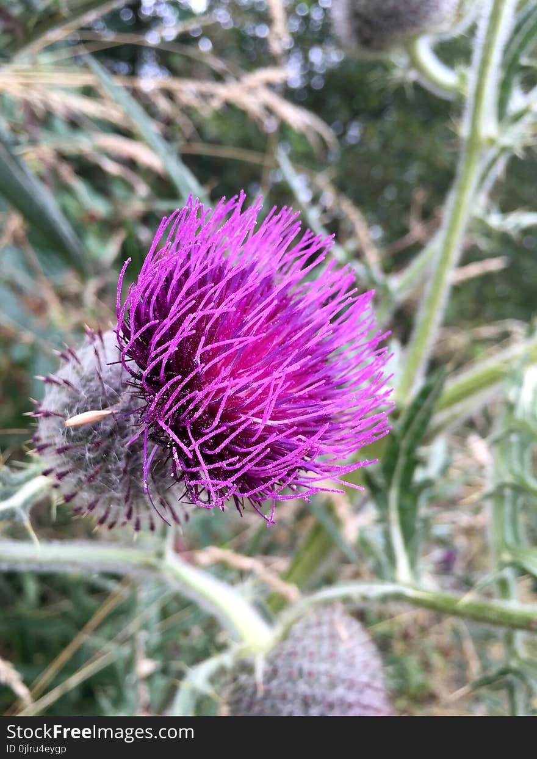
Nearer to camera: the green leaf at <403, 468>, or pixel <251, 290>?
Looks like pixel <251, 290>.

I'd like the distance from the camera to the magenta floret at <251, 358>.
The magenta floret at <251, 358> sits about 15.2cm away.

If I'm looking through this camera, how far away is the thistle bud at <100, 439>?
It's roughly 15.3cm from the lens.

Tell me how far into the scene pixel <309, 392> sits, measured from the camera.
Estimated at 15.7cm.

Estimate the distance between the camera and pixel <251, 240>.
The camera is 15.6cm from pixel <251, 240>.

